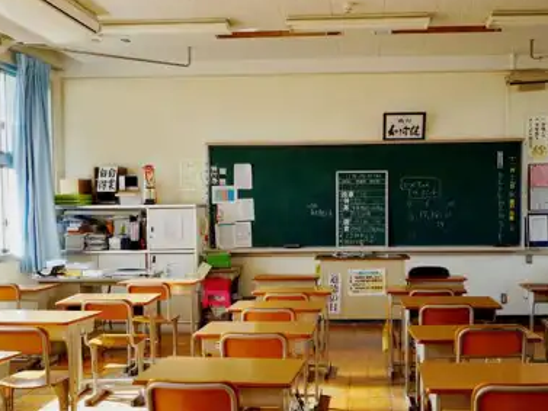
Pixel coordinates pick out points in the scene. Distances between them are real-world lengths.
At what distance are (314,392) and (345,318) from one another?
2635 mm

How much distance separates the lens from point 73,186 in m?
8.00

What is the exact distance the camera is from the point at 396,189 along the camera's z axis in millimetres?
7851

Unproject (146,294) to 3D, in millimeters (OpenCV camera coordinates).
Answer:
(-1065, 749, 5654)

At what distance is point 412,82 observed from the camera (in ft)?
25.8

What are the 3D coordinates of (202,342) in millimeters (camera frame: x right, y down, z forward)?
(-419, 813, 3951)

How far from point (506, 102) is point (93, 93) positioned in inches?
195

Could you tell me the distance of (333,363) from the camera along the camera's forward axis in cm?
586

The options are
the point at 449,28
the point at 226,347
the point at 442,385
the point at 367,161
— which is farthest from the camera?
the point at 367,161

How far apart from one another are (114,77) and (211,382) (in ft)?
21.3

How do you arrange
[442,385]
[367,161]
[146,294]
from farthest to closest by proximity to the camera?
[367,161] > [146,294] > [442,385]

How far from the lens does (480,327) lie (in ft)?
11.2

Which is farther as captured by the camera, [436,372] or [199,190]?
[199,190]

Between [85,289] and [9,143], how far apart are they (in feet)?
5.73

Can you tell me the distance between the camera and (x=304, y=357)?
3639 mm

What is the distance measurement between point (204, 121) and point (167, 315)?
7.91 ft

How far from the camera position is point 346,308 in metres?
7.38

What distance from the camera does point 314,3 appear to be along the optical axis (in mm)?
5856

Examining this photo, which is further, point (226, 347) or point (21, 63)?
point (21, 63)

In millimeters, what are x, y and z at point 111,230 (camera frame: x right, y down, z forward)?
(-1918, 303, 8081)

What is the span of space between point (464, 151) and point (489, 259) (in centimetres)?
132

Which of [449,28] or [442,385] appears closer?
[442,385]

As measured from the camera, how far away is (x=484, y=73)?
7750 mm
